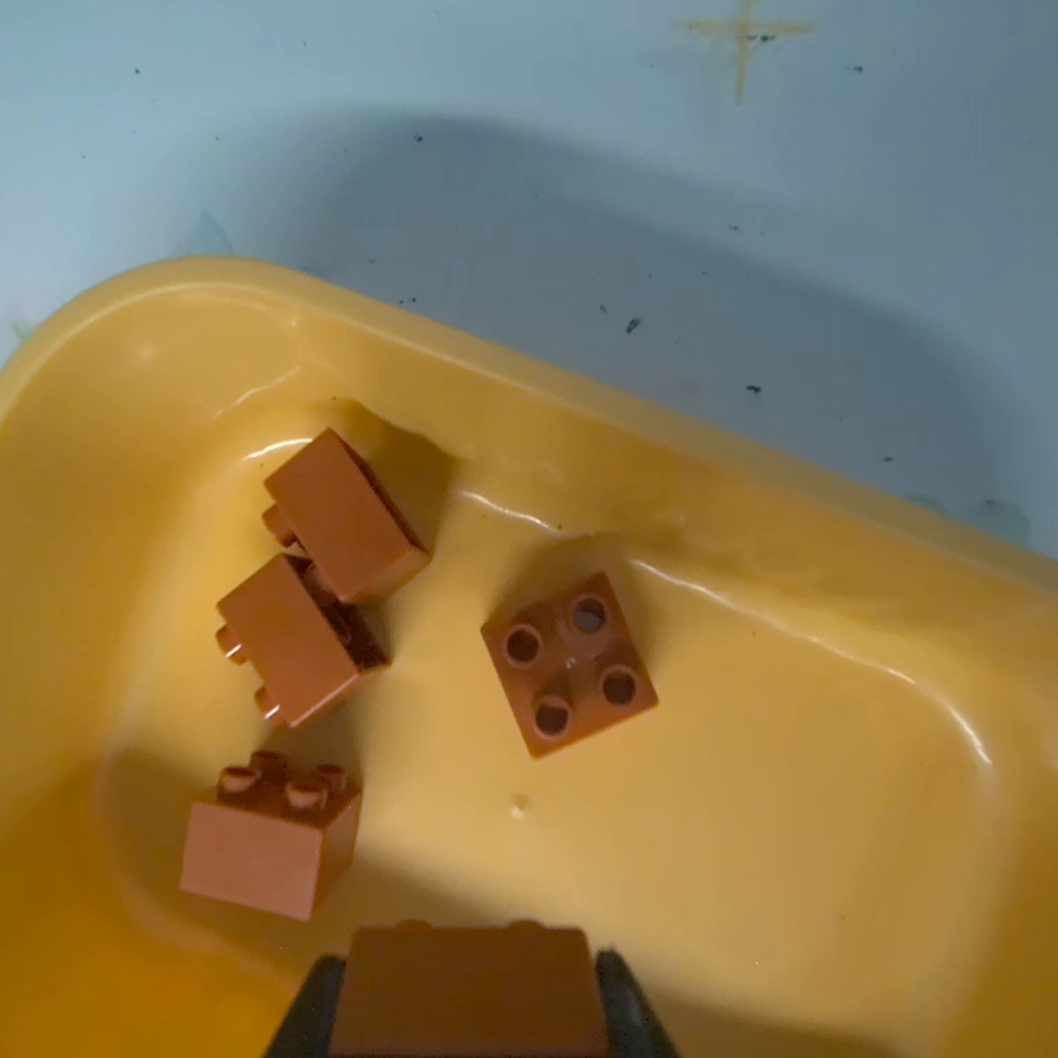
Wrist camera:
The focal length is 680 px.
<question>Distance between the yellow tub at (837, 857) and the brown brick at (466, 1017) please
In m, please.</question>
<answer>My estimate is 0.142 m.</answer>
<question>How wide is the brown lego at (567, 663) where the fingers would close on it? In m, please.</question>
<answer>0.032 m</answer>
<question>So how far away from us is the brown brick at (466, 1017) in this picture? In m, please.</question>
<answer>The depth is 0.073 m.</answer>
